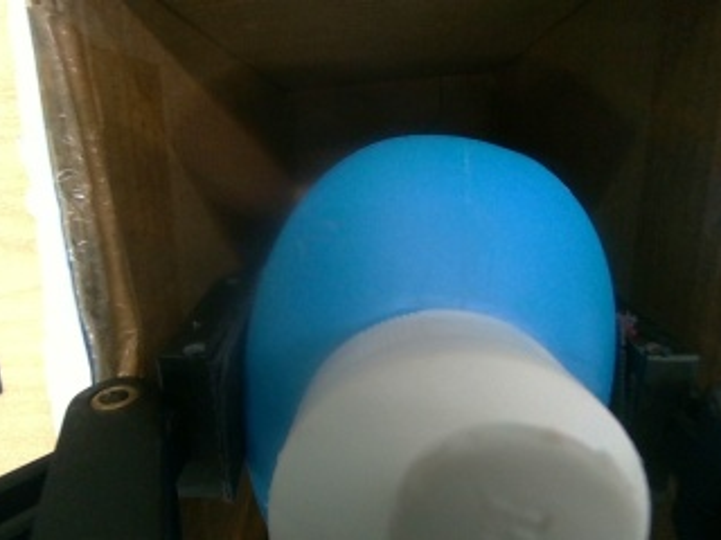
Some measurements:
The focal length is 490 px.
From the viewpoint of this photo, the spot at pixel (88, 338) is 7cm away.
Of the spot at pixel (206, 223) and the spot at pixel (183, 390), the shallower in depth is the spot at pixel (183, 390).
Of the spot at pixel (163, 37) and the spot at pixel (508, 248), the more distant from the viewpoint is the spot at pixel (163, 37).
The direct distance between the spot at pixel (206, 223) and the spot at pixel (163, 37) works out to 4cm.
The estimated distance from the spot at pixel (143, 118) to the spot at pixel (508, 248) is 7cm.
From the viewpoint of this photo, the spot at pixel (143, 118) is 9cm away.
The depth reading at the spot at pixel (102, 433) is 6cm.
